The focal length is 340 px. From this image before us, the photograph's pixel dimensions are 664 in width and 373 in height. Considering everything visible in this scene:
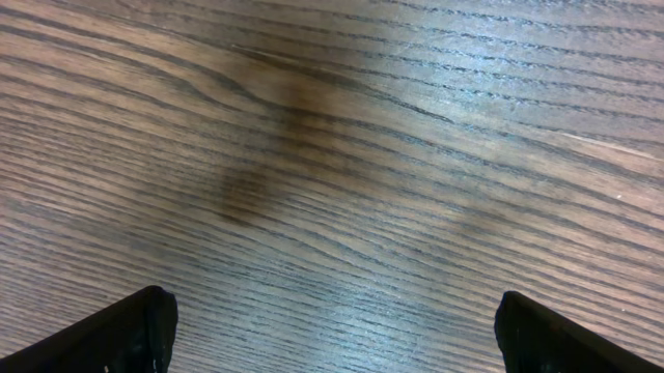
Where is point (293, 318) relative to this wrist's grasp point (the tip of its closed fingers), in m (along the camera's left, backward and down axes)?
(0.015, -0.036, 0.017)

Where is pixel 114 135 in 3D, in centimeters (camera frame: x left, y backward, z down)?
(7.7, -11.8, -1.8)

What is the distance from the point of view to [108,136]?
118 mm

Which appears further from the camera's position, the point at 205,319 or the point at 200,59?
the point at 205,319

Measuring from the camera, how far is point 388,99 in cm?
10.9

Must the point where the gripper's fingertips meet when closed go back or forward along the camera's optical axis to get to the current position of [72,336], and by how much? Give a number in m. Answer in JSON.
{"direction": "back", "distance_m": 0.031}

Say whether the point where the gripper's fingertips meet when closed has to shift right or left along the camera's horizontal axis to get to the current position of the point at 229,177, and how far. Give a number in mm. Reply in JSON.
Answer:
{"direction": "left", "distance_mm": 35}

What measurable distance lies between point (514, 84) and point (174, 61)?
0.110 meters

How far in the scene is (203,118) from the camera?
114 millimetres

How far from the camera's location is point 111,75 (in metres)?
0.113

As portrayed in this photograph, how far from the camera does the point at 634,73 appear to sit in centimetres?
10.3

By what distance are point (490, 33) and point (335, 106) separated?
0.052m

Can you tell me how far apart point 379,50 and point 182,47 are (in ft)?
0.210

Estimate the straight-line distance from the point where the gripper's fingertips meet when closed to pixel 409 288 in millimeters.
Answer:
42

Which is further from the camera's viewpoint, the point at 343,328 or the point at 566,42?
the point at 343,328

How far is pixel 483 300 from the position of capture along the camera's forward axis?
124 millimetres

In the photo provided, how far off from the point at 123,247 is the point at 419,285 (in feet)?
0.370

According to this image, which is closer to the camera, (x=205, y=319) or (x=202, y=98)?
(x=202, y=98)

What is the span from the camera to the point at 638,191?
11.1 centimetres

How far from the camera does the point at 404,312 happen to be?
0.127m

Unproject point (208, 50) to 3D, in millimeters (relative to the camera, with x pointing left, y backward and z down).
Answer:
(41, -109, -45)

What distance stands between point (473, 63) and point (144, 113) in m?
0.110

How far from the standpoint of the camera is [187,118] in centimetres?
11.5

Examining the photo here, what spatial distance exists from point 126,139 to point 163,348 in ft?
0.234

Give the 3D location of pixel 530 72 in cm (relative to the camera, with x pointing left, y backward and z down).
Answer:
(-6.2, -10.5, -3.6)
